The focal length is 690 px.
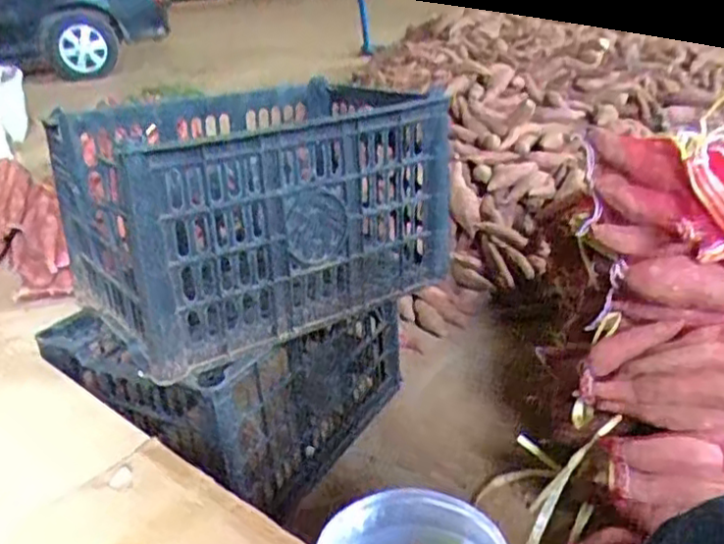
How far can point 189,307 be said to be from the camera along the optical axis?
0.858 m

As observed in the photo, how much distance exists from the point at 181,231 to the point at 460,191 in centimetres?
136.5

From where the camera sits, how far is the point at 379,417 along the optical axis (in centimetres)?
128.6

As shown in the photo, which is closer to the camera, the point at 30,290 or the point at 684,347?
the point at 684,347

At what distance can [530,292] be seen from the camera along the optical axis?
1.775m

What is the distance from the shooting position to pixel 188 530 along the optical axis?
0.599m

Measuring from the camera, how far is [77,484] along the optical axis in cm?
67.4

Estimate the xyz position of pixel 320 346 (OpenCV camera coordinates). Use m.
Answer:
(-0.069, 0.122, 1.128)

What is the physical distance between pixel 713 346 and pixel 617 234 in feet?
0.659

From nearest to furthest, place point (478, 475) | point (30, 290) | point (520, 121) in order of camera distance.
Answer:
point (478, 475) → point (30, 290) → point (520, 121)

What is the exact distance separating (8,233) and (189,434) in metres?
1.693

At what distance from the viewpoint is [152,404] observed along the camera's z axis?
0.944 meters

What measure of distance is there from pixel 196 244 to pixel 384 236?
33.6cm

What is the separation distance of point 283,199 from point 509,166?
139.2cm

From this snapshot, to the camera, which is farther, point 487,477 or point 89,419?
point 487,477

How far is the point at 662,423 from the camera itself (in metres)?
0.894

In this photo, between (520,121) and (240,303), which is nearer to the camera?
(240,303)

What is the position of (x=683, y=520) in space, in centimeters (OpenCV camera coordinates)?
(19.9, 15.4, 42.5)

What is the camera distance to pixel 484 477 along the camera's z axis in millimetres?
1170

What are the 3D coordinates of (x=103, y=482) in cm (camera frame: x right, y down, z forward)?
(-25.0, 20.4, 66.4)

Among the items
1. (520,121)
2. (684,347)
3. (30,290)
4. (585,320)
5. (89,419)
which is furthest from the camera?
(520,121)

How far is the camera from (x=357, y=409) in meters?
1.259

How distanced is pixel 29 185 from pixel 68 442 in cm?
196.7
